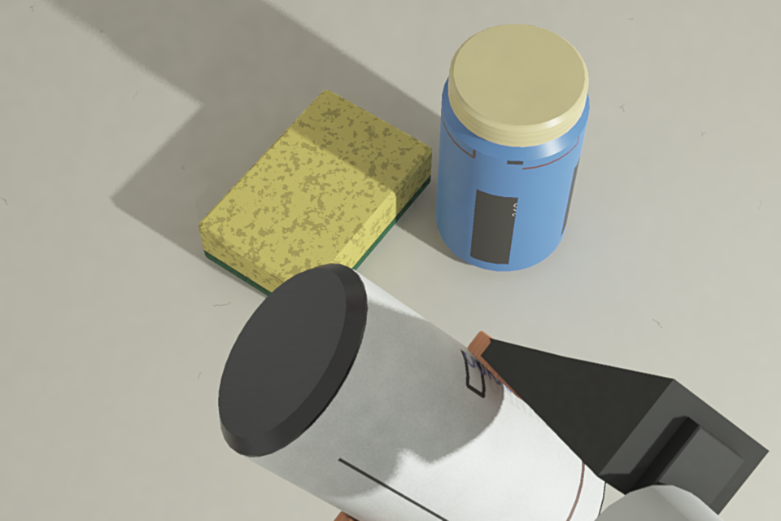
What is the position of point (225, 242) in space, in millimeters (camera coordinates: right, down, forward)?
(-83, -9, 661)

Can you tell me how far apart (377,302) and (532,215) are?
25.7 cm

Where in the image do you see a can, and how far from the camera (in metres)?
(389, 413), 0.386 metres

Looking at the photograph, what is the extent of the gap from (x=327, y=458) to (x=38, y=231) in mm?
362

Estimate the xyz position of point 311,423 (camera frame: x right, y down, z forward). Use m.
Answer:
(-0.022, 0.047, 0.377)

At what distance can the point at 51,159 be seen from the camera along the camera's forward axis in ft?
2.38

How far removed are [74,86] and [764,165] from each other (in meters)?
0.39

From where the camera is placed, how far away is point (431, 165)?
722 mm

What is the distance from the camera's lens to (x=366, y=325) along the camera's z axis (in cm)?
38.4

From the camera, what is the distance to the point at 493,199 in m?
0.62

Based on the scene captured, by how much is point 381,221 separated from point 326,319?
0.29 metres

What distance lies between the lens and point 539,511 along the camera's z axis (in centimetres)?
42.2

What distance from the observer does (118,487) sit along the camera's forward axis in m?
0.62

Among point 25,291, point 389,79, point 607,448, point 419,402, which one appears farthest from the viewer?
point 389,79

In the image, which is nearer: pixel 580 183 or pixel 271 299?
pixel 271 299

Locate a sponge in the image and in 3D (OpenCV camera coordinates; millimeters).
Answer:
(316, 195), at (-38, -33, 675)

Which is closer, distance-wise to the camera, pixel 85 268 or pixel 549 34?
pixel 549 34

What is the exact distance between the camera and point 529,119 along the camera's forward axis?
1.919 feet

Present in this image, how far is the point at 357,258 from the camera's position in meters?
0.68
